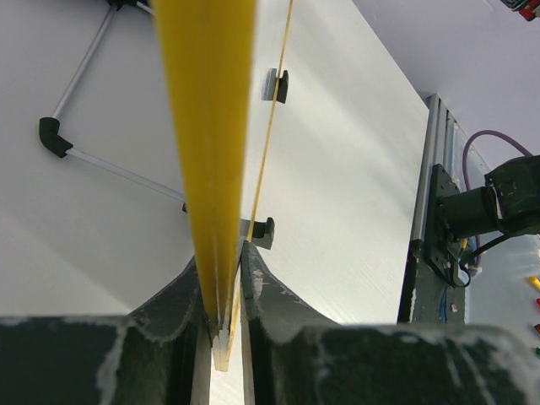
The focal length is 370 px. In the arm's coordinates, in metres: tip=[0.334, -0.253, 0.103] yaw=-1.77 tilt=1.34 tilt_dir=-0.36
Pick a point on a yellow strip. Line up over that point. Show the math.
Yellow strip: at (206, 27)
Spot straight below the gripper: (138, 285)
Error right in the picture ≈ -0.066 m (as if seen from straight overhead; perspective puts the point's pixel right of the landing spot)
Error up in the picture ≈ -0.008 m (as if seen from straight overhead; perspective puts the point's pixel above the landing spot)
Picture right, in the arm's axes = (cos(yaw), sin(yaw)) = (cos(-1.77), sin(-1.77)) = (-0.198, -0.980)
Picture up, in the arm's axes = (-sin(yaw), cos(yaw)) = (0.980, -0.198)
Move = error right × picture right + error up × picture up = -0.066 × (-0.198, -0.980) + (-0.008) × (0.980, -0.198) = (0.005, 0.066) m
Goal = tip + move = (0.334, -0.253) + (0.005, 0.066) = (0.339, -0.187) m
Distance to move = √(0.005² + 0.066²) = 0.066 m
Lined up already (within 0.02 m)? 0.066 ≥ 0.02, so no
